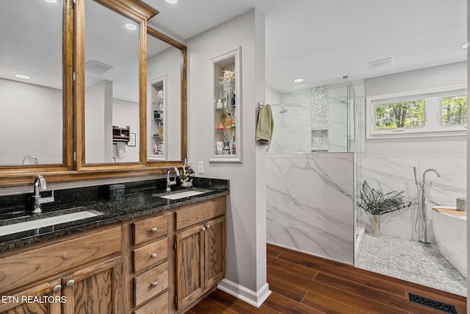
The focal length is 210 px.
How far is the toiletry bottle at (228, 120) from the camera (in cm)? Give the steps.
Endpoints: (228, 113), (228, 129)
Real size ~ 16.5 cm
Size in pixels = 129 - 113 = 16 px
Distance = focal length * real size / size in pixels = 210 * 16.5 / 16 = 216.6 cm
